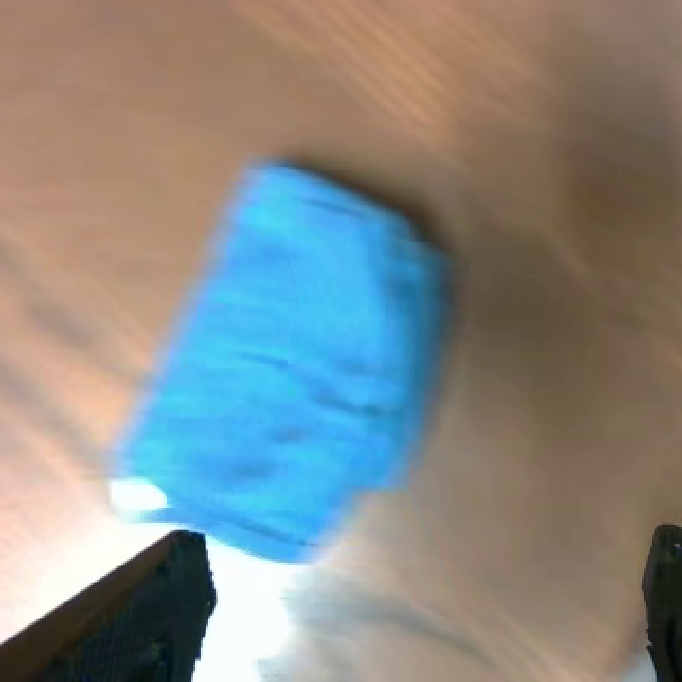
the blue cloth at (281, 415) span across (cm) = 13.2
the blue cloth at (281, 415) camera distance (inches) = 11.4
